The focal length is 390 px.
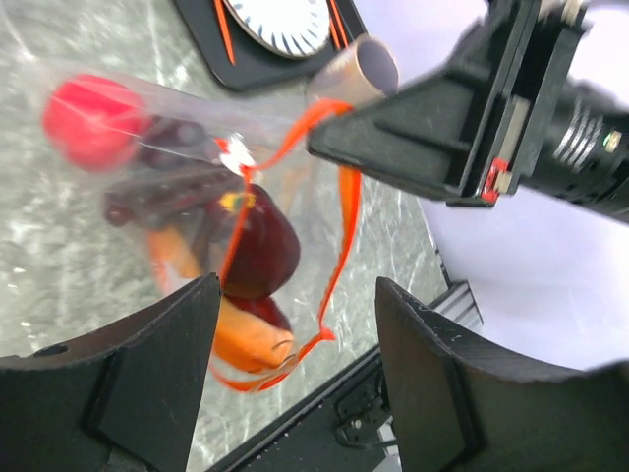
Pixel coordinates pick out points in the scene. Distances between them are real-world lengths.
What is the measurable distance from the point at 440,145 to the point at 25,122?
0.38 meters

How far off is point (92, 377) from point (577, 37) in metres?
0.22

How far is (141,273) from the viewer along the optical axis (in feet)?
1.30

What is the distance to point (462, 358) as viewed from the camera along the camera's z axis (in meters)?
0.07

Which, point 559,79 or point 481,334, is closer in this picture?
point 559,79

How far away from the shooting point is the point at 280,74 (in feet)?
1.84

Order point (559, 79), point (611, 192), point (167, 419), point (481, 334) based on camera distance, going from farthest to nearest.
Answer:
point (481, 334)
point (611, 192)
point (559, 79)
point (167, 419)

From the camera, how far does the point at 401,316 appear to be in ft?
0.35

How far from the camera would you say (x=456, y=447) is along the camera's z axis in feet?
0.23

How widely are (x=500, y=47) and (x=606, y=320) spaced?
60.1cm

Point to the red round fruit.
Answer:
[93, 118]

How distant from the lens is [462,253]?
73.5cm

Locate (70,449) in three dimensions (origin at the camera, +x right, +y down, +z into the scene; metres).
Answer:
(-0.041, 0.035, 0.064)

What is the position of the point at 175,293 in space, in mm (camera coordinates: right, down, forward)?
(-43, 17, 120)

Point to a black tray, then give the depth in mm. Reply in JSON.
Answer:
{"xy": [257, 72], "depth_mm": 537}

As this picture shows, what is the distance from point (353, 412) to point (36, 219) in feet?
1.41

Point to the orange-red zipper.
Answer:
(346,238)

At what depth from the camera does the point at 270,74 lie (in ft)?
1.80

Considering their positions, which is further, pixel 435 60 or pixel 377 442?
pixel 435 60

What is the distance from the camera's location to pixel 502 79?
0.18 metres
